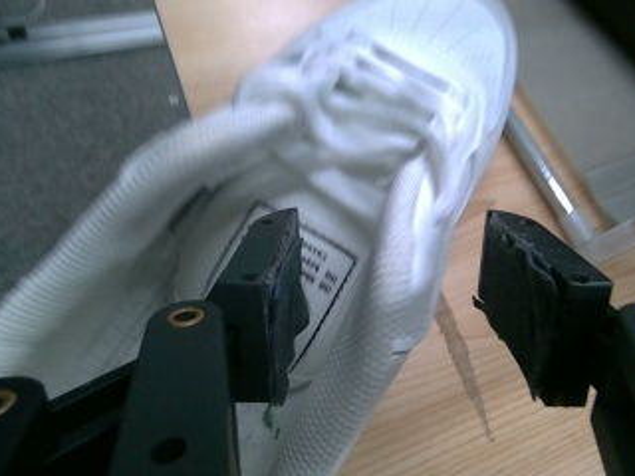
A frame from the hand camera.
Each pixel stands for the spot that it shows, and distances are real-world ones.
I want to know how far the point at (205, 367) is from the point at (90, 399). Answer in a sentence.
distance from the point at (205, 367) to the point at (90, 399) is roughly 0.022 metres
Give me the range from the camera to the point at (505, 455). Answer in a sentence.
The distance from the camera to the point at (505, 455) is 0.165 metres.
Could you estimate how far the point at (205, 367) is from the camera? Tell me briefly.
The point at (205, 367) is at a depth of 0.061 metres.
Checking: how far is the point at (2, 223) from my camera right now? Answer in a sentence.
The distance from the camera to the point at (2, 223) comes out to 0.794 metres.
